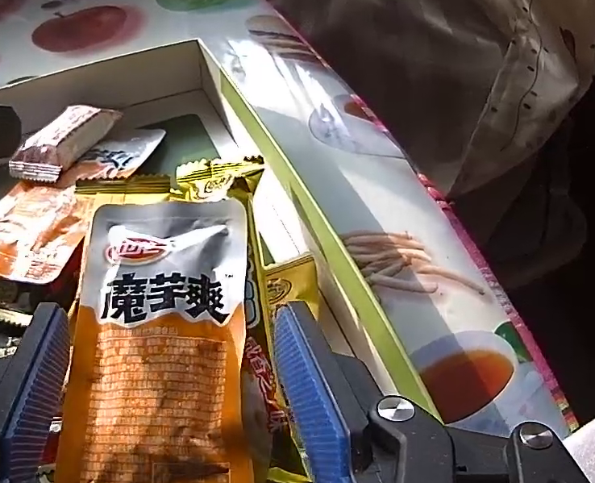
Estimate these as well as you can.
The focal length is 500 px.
Depth estimate for the spot at pixel (50, 168), please.
200 mm
The spot at pixel (408, 50) is how far from the camera?
535 mm
which is deeper the spot at pixel (489, 415) or the spot at pixel (446, 249)
the spot at pixel (446, 249)
